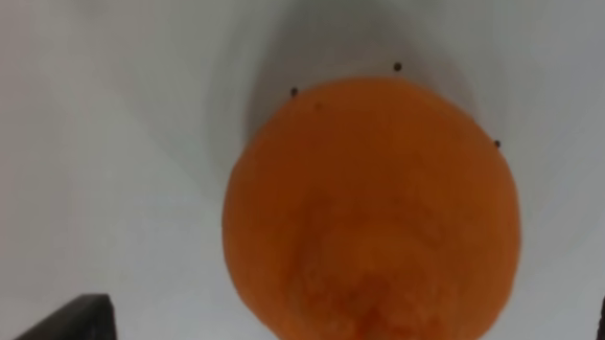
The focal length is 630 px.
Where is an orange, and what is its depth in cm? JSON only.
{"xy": [372, 226], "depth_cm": 14.4}
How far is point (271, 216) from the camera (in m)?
0.16
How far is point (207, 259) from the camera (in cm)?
21.6
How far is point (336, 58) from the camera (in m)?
0.20
